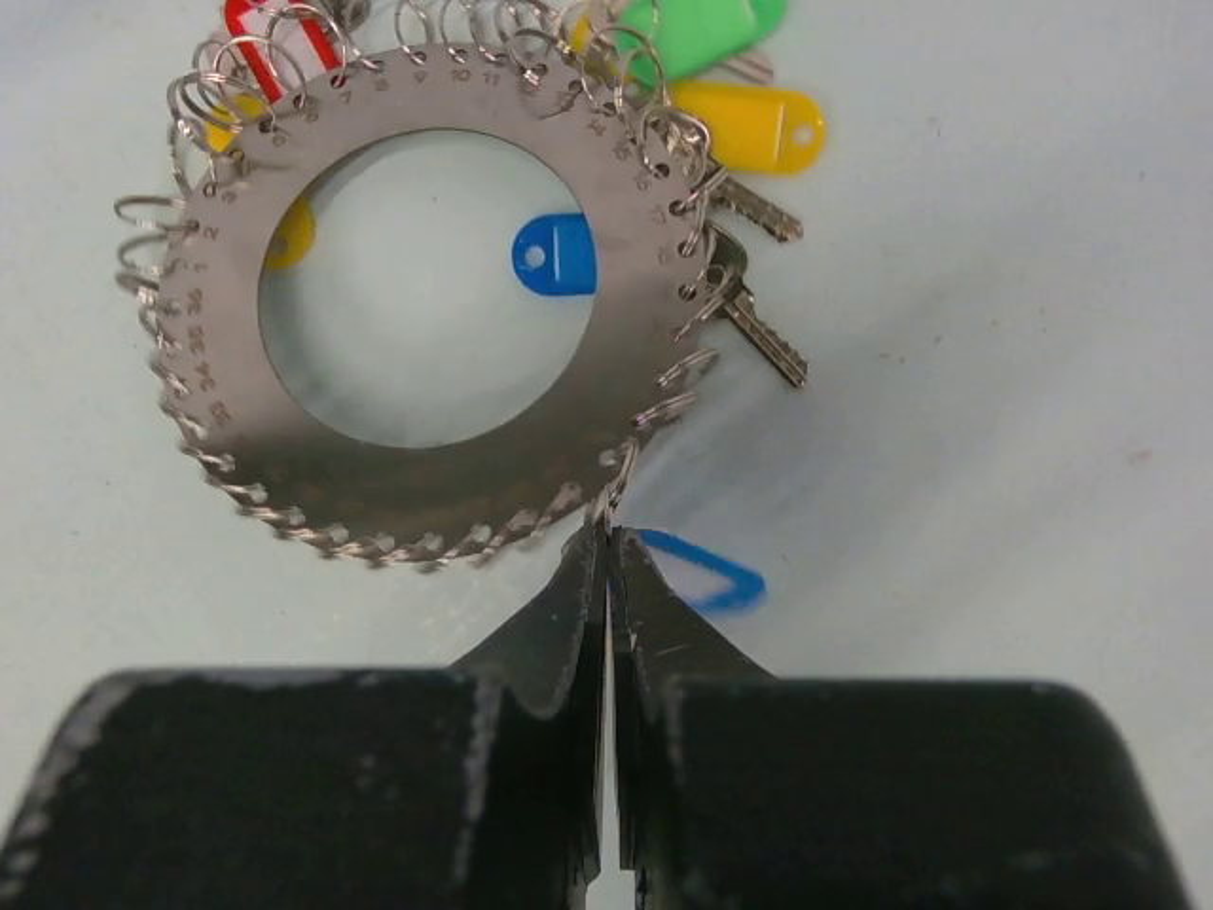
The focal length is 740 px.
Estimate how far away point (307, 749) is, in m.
0.03
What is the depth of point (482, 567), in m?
0.21
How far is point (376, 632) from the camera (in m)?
0.21
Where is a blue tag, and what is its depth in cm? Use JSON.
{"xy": [747, 586], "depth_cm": 20.8}
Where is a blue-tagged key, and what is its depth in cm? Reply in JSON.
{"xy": [554, 245], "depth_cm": 20.3}
